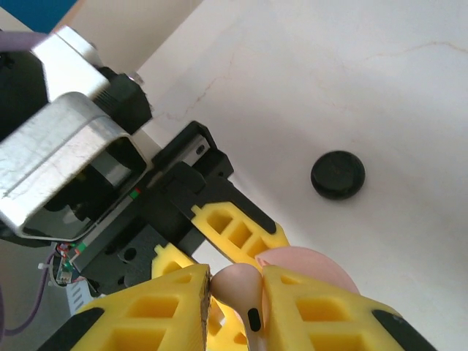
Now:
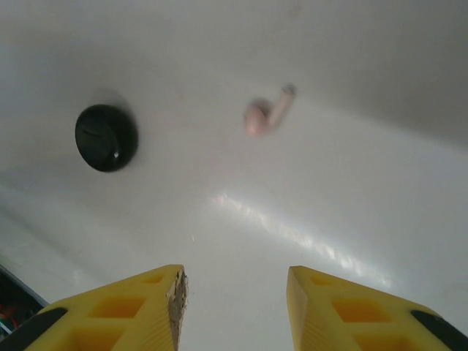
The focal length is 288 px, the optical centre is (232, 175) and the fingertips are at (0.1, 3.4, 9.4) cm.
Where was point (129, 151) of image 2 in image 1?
[351, 192]
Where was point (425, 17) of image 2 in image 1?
out of view
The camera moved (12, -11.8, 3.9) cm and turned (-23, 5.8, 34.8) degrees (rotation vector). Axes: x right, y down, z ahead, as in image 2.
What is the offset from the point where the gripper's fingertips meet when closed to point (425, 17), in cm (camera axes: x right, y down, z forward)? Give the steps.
Match in image 1: out of view, so can't triangulate
Depth ≈ 11.9 cm
Right of the camera = (x − centre x) × depth ÷ focal length = (425 − 232) × 11.9 ÷ 288 = 8.0 cm
Down from the camera = (y − centre y) × depth ÷ focal length = (17 − 175) × 11.9 ÷ 288 = -6.5 cm
Offset = (right, down, depth) − fingertips = (8.0, -6.5, 11.9) − (0.1, 3.4, 9.4) = (7.9, -9.9, 2.5) cm
If I closed now, would that point be between the fingertips? no
